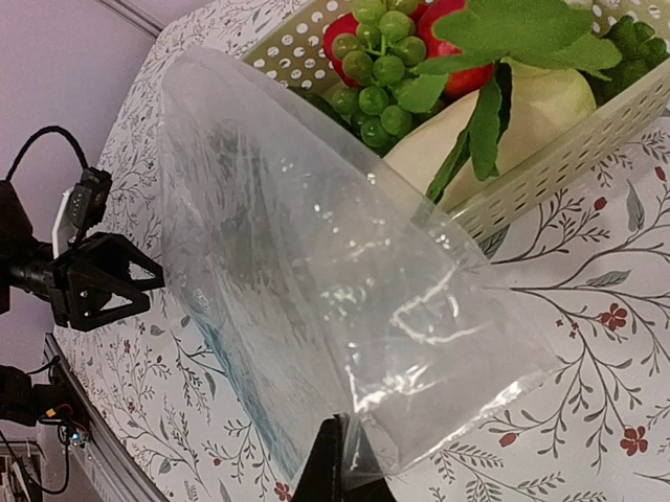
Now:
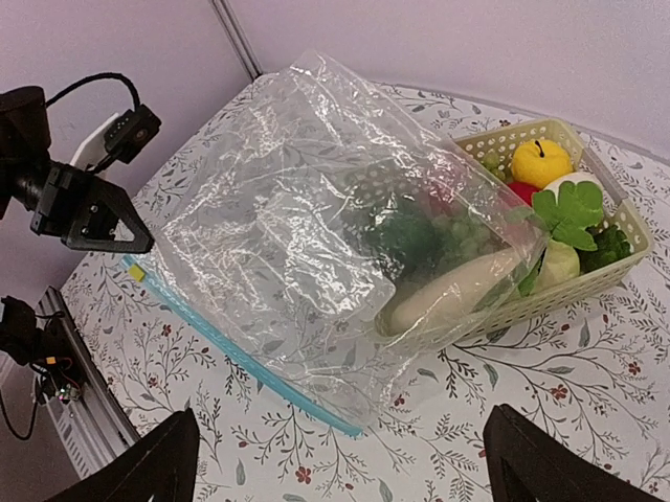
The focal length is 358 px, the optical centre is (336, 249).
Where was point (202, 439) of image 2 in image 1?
[183, 461]
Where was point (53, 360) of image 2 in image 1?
[53, 411]
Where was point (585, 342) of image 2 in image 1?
[639, 221]
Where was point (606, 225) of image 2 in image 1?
[613, 21]
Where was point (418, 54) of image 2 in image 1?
out of view
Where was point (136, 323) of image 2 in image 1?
[105, 347]
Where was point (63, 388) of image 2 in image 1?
[75, 434]
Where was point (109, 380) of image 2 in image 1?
[103, 413]
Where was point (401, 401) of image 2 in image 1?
hidden
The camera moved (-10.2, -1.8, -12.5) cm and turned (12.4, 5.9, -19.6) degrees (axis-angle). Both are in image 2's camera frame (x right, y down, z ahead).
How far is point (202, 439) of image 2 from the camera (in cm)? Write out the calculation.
In image 1: (183, 461)
Lens distortion: too large to triangulate
Depth by eye ≈ 35.5 cm
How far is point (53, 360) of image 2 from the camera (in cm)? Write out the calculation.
In image 1: (53, 411)
Lens distortion: too large to triangulate
Depth by eye ≈ 41.8 cm
